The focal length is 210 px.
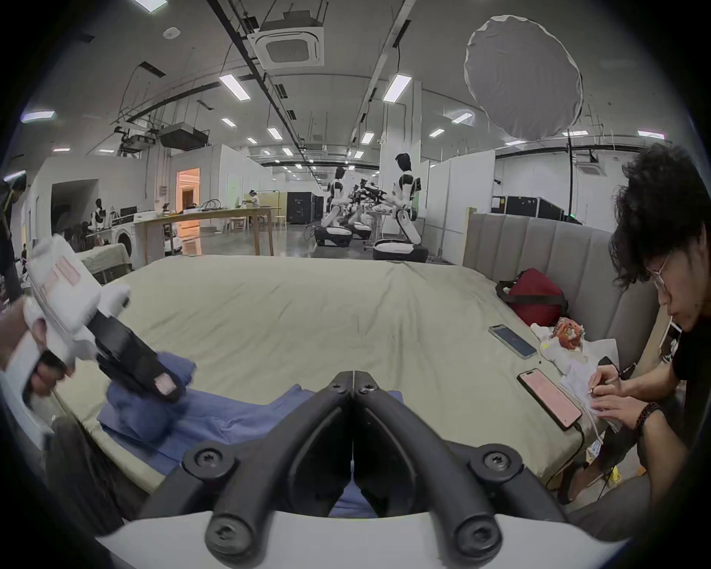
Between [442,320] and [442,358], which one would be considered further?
[442,320]

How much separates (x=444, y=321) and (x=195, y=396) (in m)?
0.577

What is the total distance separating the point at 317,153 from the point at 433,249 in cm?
732.3

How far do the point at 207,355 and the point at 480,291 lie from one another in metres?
0.928

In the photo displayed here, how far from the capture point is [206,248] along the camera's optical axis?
13.023ft

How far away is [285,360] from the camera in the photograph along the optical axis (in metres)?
0.356

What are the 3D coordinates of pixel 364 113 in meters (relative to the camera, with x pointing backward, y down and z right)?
(-5.777, -5.955, 0.318)

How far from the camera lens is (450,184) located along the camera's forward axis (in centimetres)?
302.7

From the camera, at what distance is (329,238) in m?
3.895

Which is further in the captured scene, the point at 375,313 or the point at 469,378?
the point at 375,313

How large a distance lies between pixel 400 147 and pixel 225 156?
19.039 feet

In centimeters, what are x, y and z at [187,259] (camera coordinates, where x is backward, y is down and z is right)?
(-100.4, -14.9, -102.0)

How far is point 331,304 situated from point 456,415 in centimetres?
43.7

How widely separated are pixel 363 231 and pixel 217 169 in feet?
17.861

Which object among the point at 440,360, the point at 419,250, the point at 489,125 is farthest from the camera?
the point at 489,125

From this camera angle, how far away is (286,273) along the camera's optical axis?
85.6 cm

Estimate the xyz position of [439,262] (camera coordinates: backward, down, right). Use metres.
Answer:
(-3.361, -0.377, 1.418)

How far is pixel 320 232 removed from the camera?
12.608ft

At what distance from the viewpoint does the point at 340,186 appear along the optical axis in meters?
3.625

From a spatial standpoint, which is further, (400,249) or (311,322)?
(400,249)

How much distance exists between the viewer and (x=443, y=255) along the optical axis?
340.1 cm

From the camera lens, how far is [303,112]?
6.360m

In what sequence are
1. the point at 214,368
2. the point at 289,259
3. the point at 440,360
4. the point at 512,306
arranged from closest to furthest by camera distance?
the point at 214,368
the point at 440,360
the point at 512,306
the point at 289,259
